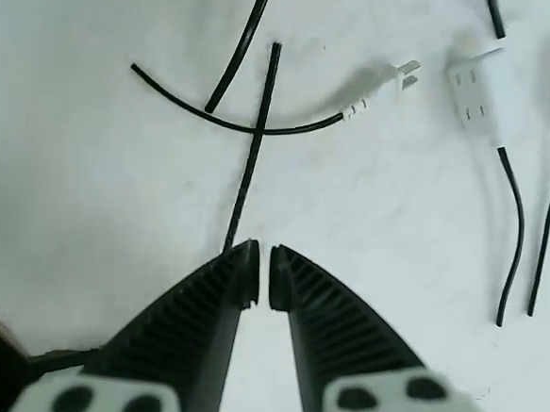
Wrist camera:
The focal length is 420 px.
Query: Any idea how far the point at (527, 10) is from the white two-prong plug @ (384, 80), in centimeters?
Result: around 10.2 centimeters
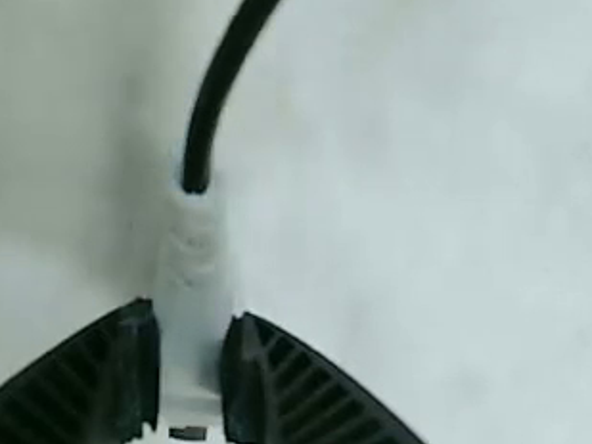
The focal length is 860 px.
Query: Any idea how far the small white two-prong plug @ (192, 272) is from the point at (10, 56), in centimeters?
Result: around 3.8 centimeters
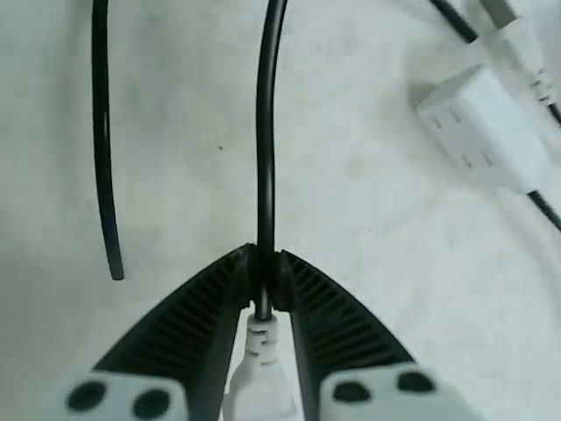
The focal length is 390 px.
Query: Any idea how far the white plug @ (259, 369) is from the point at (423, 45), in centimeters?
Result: around 15.3 centimeters
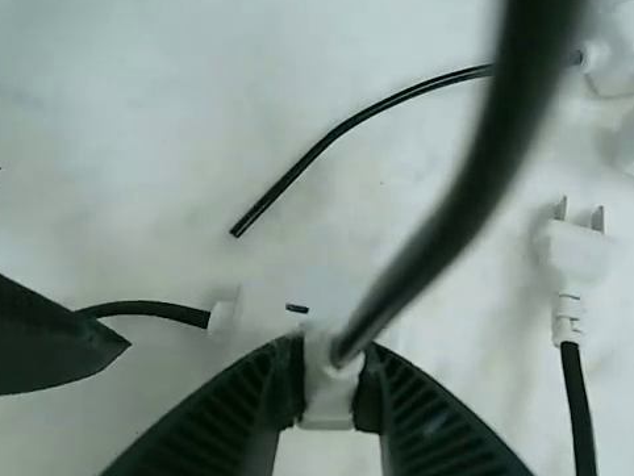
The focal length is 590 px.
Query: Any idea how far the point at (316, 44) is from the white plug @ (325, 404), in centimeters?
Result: around 12.8 centimeters
